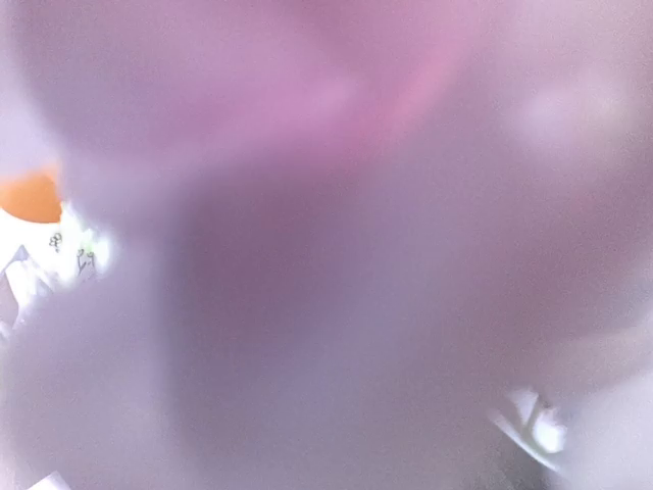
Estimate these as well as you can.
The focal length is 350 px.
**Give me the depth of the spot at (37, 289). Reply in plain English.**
Maybe 0.157 m.

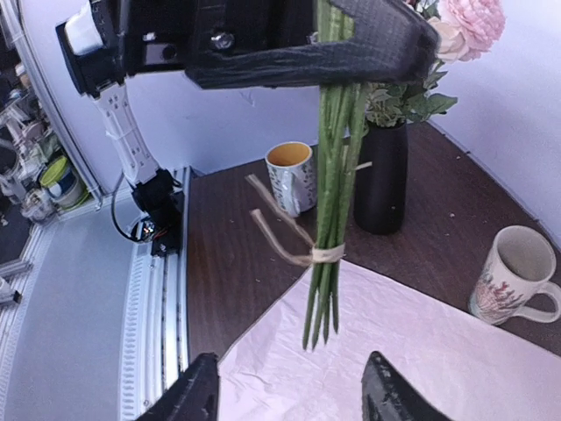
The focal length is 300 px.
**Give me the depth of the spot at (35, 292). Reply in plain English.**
Maybe 0.538 m.

